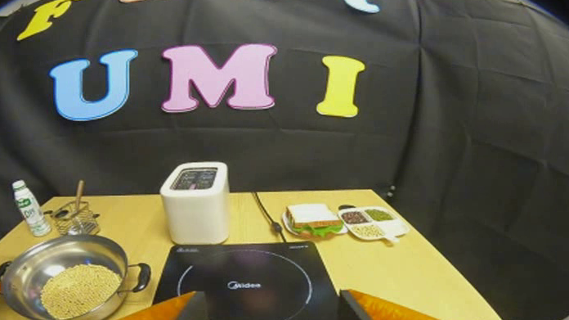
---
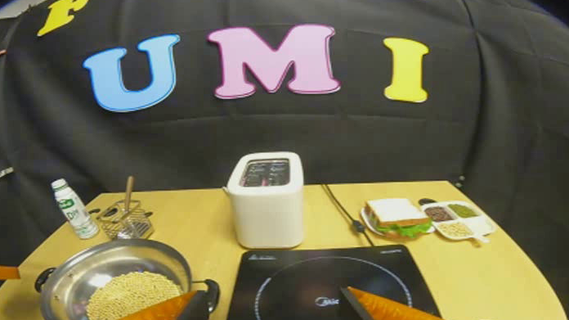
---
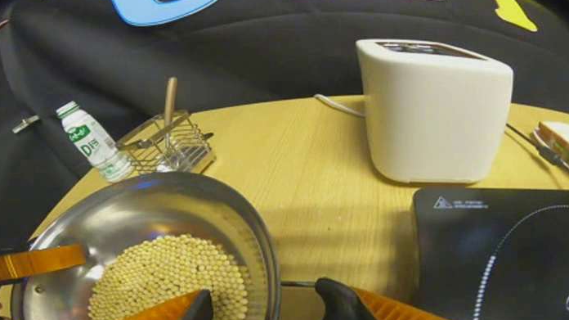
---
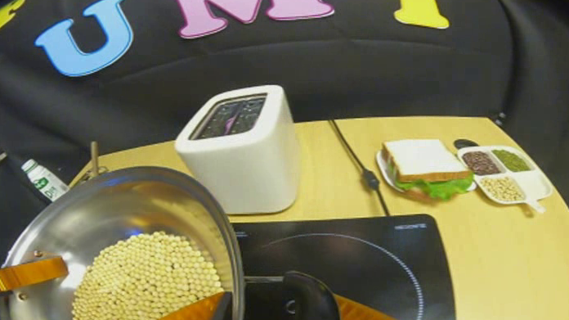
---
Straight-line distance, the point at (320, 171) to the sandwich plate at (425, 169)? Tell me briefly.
Close to 16.4cm.
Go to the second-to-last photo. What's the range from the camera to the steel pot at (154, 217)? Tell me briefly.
20.7cm or so.
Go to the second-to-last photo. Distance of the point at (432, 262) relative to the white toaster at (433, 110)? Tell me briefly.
Estimated: 13.1cm.
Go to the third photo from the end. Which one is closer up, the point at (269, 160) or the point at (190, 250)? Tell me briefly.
The point at (190, 250) is nearer the lens.
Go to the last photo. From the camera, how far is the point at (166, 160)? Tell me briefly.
Estimated at 55.1cm.
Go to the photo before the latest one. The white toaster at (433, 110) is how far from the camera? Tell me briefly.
Maybe 16.7cm.
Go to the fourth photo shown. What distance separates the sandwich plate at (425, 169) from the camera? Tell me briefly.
Around 28.9cm.
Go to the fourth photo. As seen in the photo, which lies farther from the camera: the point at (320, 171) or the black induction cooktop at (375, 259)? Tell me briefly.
The point at (320, 171).
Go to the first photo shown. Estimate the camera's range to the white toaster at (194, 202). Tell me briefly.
Roughly 43.1cm from the viewpoint.
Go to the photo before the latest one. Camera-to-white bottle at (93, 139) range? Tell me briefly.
About 34.8cm from the camera.
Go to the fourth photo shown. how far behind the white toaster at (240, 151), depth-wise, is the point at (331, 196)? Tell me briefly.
The point at (331, 196) is farther by 7.3cm.
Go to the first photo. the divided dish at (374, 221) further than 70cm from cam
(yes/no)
no
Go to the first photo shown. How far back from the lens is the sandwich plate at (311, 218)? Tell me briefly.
It's roughly 51.7cm from the lens.
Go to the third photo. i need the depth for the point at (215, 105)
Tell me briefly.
Estimated at 70.0cm.
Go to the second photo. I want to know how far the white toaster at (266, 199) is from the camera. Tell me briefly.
I'd estimate 38.0cm.
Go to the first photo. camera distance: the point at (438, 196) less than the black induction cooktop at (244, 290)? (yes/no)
no
